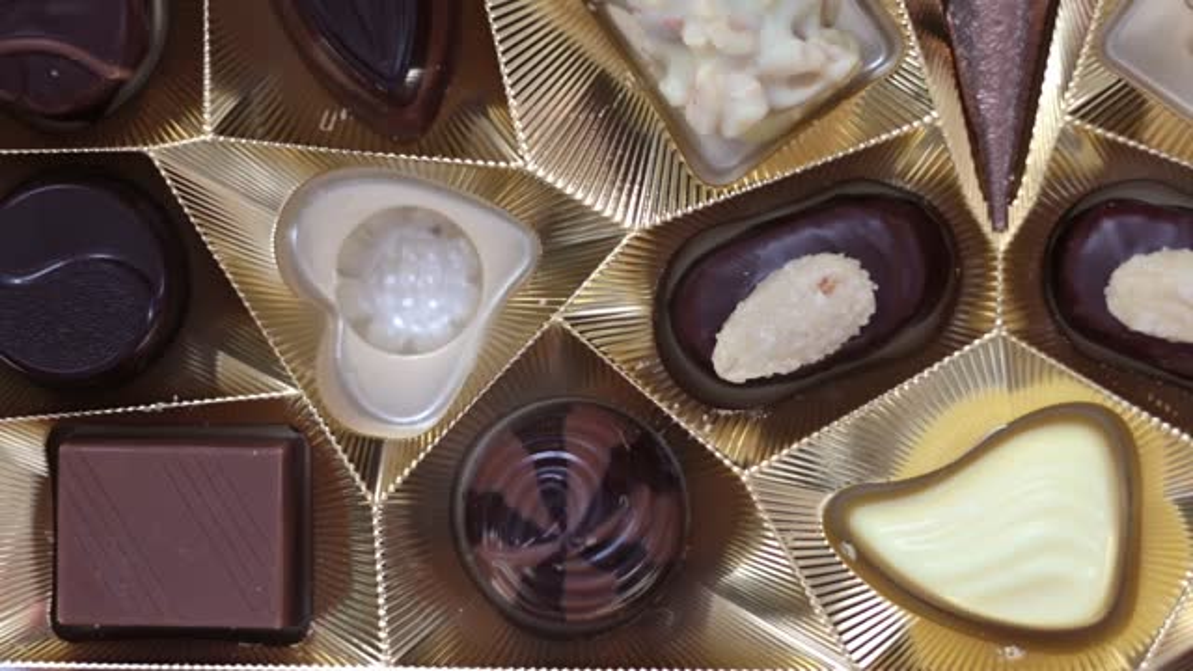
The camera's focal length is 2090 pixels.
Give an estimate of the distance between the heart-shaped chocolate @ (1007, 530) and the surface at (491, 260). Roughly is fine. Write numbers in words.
Sixty-nine millimetres
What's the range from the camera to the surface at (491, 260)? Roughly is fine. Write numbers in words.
Two hundred fifty-three millimetres
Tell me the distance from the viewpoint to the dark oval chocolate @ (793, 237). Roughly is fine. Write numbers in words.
Two hundred thirty-nine millimetres
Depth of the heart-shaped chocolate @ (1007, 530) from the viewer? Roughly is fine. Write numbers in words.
Two hundred forty-four millimetres
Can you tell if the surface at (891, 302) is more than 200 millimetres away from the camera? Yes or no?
Yes
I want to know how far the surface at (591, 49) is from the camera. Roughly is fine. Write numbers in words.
Two hundred forty-eight millimetres
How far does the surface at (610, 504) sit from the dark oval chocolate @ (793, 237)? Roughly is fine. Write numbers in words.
Thirty-seven millimetres
